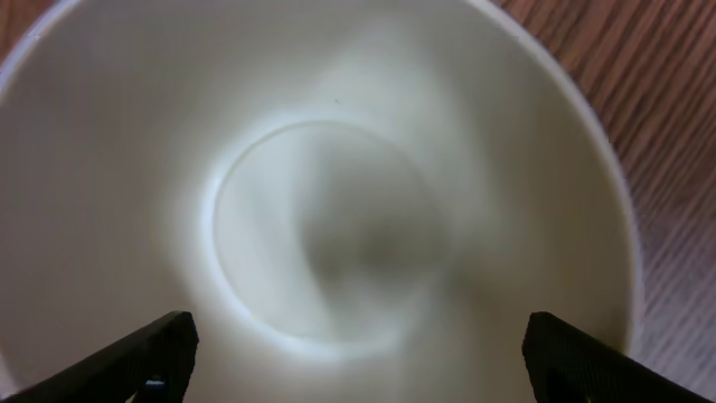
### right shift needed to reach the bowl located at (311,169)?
No.

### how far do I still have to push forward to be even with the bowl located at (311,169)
Approx. 6.7 centimetres.

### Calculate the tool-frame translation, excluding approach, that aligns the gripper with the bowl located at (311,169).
Left by 1.8 centimetres, up by 2.1 centimetres.

